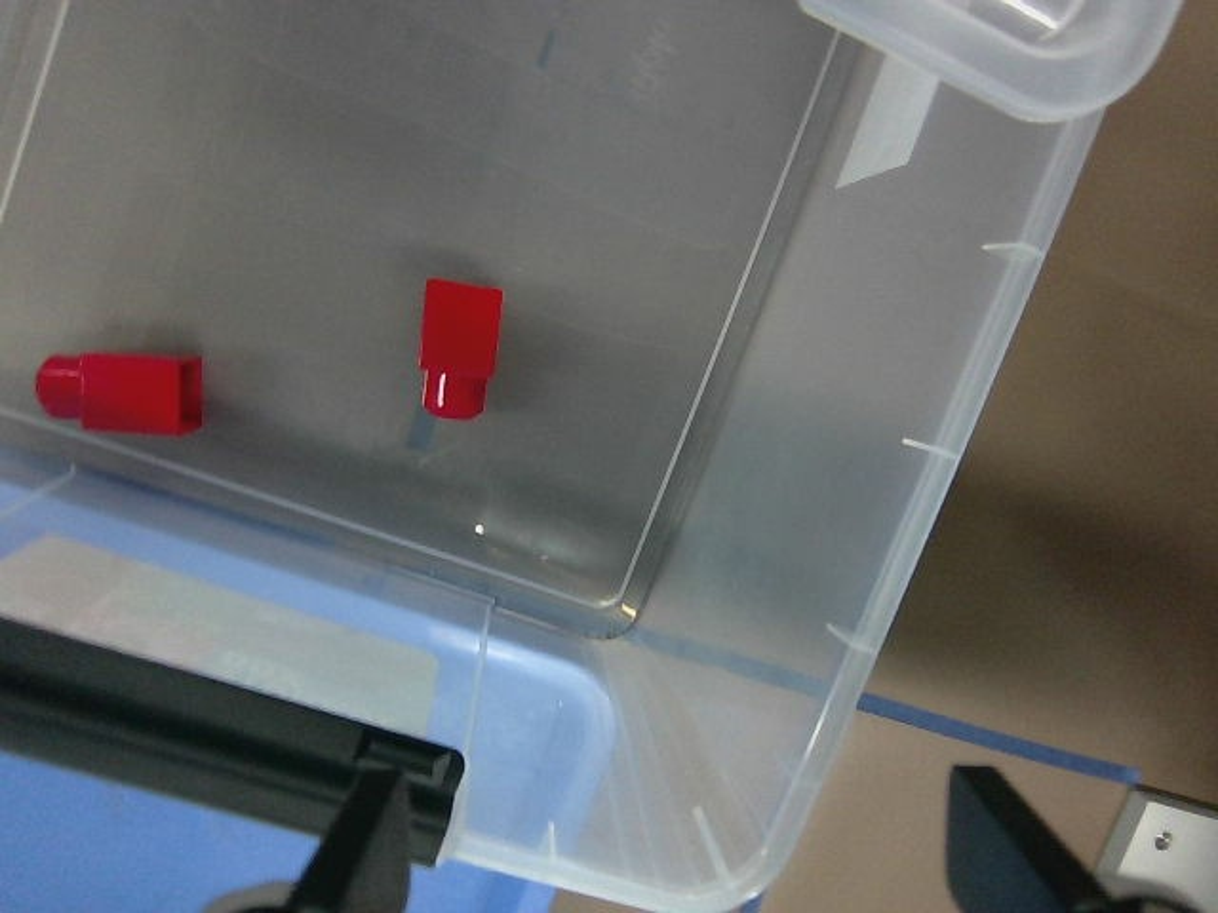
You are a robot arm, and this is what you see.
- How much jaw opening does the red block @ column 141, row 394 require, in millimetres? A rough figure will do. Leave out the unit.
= 29
